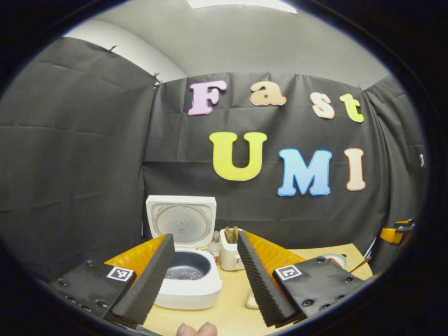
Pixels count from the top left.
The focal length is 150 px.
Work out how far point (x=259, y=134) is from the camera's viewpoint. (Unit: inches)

Point (x=259, y=134) lies at roughly 36.2 inches from the camera.

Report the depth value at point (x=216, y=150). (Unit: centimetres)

In this image, the depth of point (x=216, y=150) is roughly 96.2 centimetres.

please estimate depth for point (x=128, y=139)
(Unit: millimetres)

The camera sees point (x=128, y=139) at a depth of 896 millimetres.

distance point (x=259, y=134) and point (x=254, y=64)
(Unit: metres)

The distance of point (x=259, y=134) from point (x=254, y=64) is about 2.493 metres.

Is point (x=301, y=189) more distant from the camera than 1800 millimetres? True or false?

False

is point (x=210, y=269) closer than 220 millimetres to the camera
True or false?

False

